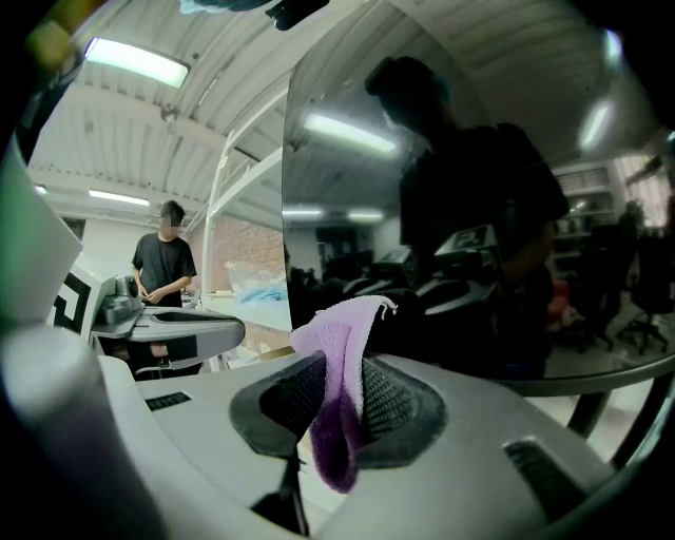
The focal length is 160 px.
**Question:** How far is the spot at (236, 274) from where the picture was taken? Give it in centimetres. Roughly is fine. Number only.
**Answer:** 42

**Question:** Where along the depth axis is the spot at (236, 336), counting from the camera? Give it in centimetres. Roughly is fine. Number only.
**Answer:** 13

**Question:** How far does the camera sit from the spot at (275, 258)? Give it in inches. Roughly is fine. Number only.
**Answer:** 57

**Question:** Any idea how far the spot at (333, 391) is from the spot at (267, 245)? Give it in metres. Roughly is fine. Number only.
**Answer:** 1.66

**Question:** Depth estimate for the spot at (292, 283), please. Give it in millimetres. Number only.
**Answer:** 239

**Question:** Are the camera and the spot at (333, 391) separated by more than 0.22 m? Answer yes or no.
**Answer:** No.

